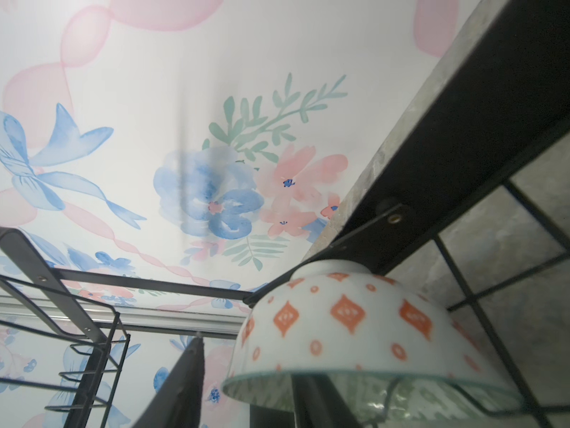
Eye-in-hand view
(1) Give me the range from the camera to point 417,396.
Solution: 14.1 cm
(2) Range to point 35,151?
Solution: 21.8 cm
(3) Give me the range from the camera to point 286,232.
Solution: 34.5 cm
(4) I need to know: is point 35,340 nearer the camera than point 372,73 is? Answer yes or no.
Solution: no
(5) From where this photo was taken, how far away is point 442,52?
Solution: 19.5 cm
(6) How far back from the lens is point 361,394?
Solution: 15.8 cm
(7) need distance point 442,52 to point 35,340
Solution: 79.2 cm
